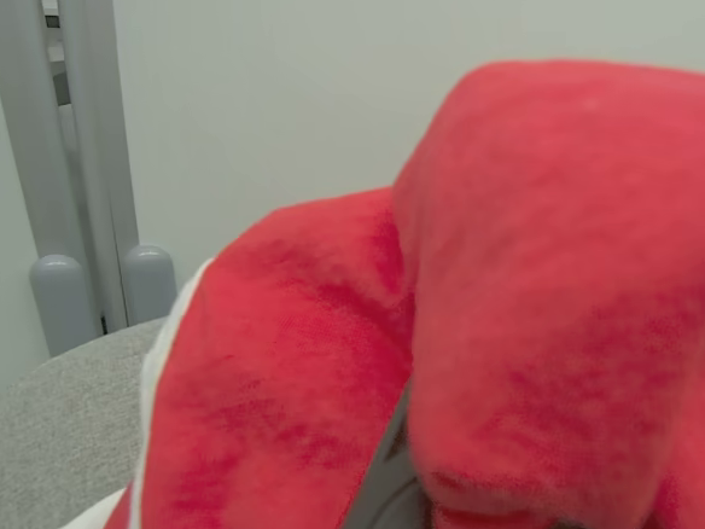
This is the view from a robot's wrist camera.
what depth is the surface at [52, 484] at
Answer in centimetres. No need to be exact. Leave out the unit.
18

Looking at this photo, is the surface at [698, 34] or the surface at [155, 300] farther from where the picture was taken?
surface at [698, 34]

how far apart the surface at [48, 466] and the surface at [155, 300]
Answer in centimetres. No need to be exact. Leave out the unit.
36

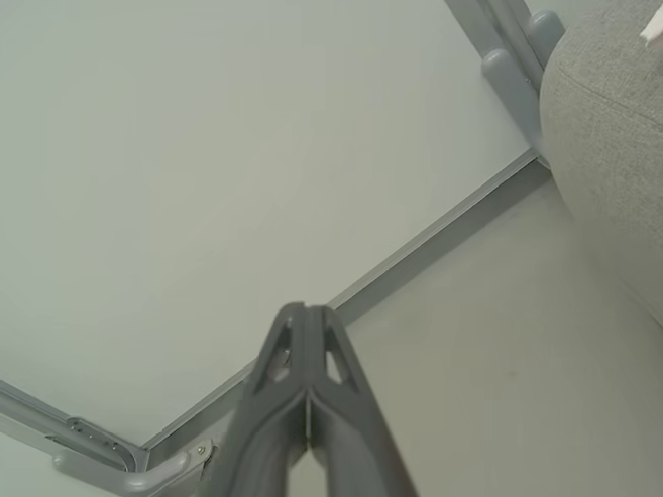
what depth is the surface at [448, 119] at
Answer in centimetres. No need to be exact. Leave out the unit.
68

Looking at this photo, is the surface at [408, 26] or the surface at [58, 447] farther from where the picture was taken?
surface at [58, 447]

how far apart the surface at [164, 341] and the surface at [361, 86]
Answer in centimetres. No need to be exact. Leave out the unit.
51

